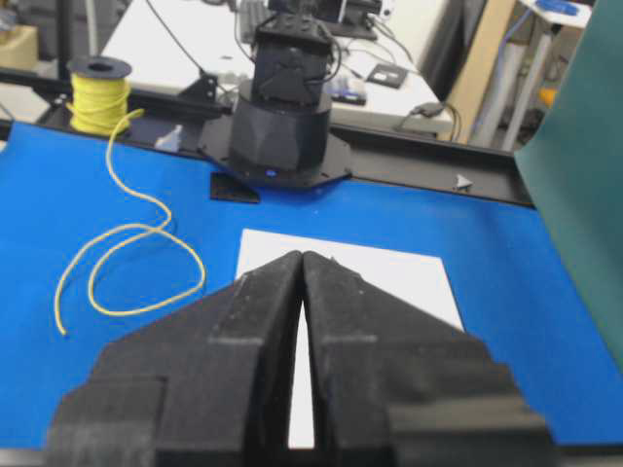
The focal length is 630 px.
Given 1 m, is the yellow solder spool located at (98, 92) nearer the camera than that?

Yes.

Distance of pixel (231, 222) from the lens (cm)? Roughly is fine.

About 69 cm.

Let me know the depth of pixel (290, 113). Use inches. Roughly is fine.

About 27 in.

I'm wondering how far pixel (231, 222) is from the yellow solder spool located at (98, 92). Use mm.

About 258 mm.

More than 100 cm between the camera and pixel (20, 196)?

No.

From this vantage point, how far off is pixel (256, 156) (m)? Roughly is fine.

About 0.73 m.

